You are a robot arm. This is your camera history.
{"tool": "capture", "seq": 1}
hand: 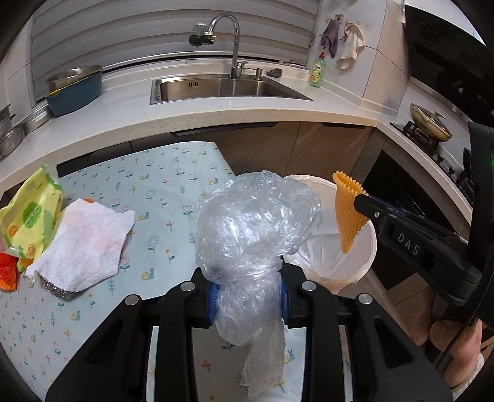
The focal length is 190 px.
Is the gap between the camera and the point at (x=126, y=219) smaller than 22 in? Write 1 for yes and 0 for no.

1

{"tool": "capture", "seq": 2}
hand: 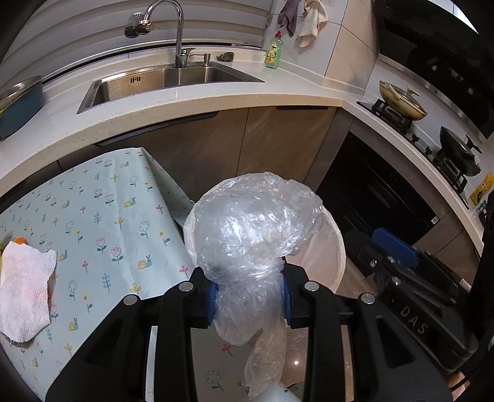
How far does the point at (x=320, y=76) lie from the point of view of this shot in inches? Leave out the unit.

28.3

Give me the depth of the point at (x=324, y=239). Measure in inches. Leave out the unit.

12.6

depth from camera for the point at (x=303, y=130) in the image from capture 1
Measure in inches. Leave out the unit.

23.4

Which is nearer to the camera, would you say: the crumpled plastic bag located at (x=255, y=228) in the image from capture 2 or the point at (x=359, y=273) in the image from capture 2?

crumpled plastic bag located at (x=255, y=228) in the image from capture 2

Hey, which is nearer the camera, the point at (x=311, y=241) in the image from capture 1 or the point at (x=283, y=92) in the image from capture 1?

point at (x=311, y=241) in the image from capture 1

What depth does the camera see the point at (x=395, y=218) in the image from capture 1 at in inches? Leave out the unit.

3.9

